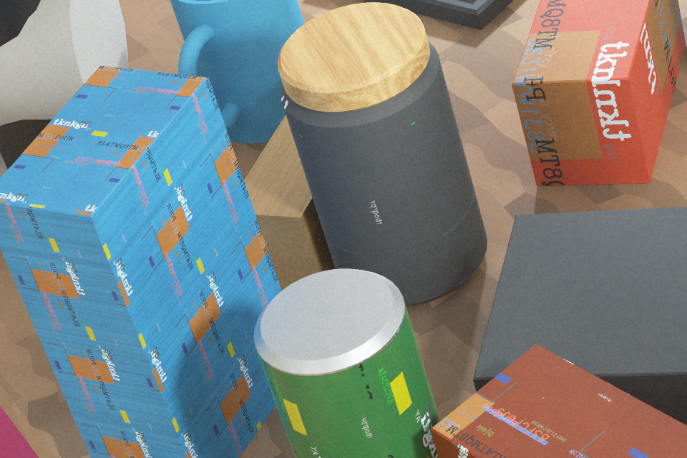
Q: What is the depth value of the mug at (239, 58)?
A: 1.284 m.
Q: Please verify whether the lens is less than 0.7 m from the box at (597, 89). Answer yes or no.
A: No.
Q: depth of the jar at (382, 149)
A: 1.108 m.
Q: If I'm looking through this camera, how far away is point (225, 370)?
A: 1.097 m.
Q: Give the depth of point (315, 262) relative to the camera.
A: 1.189 m.
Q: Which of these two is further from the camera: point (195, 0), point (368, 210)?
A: Point (195, 0).
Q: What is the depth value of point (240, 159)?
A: 1.311 m.
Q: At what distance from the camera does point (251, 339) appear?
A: 1.114 m.
